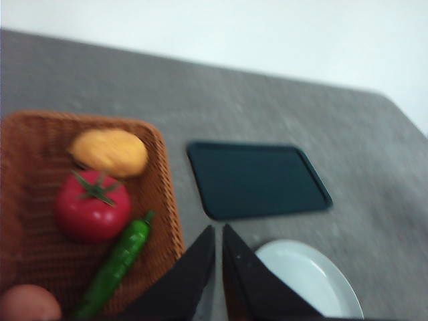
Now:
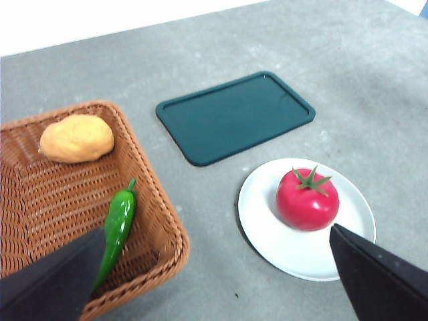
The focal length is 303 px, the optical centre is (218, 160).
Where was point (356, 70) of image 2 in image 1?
[373, 175]
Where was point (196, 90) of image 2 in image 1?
[229, 141]
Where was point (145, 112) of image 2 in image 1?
[177, 145]
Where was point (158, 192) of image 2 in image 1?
[177, 240]
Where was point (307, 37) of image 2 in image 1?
[338, 128]
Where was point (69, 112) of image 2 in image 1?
[114, 125]
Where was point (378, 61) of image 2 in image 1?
[394, 173]
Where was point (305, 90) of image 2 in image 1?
[326, 178]
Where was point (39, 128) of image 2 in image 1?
[79, 128]
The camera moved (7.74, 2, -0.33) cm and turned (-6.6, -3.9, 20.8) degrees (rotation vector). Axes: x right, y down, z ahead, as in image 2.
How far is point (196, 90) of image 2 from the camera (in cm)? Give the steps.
Match in image 1: (229, 141)
Lens distortion: small
Without the rotation = (229, 141) rotated by (6.6, 3.9, -20.8) degrees = (236, 100)
Shift in x = 236 - 196 = 40 px
Pixels from centre = 236 - 218 = 18 px
Depth = (focal length * move right - pixels from centre * move ahead) / shift = (303 * 7.74 - 18 * (-0.33)) / 40 = (2345.22 - (-5.94)) / 40 = 2351.16 / 40 = 58.8 cm
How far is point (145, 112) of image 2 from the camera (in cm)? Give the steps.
Match in image 1: (177, 145)
Lens distortion: small
Without the rotation = (177, 145) rotated by (6.6, 3.9, -20.8) degrees = (188, 123)
Shift in x = 188 - 145 = 43 px
Pixels from centre = 188 - 218 = -30 px
Depth = (focal length * move right - pixels from centre * move ahead) / shift = (303 * 7.74 - (-30) * (-0.33)) / 43 = (2345.22 - 9.9) / 43 = 2335.32 / 43 = 54.3 cm
